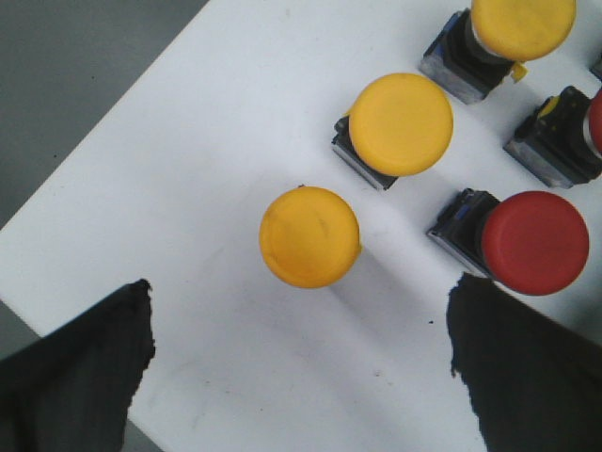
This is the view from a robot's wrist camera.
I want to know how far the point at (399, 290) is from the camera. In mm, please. It's 244 millimeters away.
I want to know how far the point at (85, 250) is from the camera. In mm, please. It's 247 millimeters away.
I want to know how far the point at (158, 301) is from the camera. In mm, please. It's 246 millimeters away.
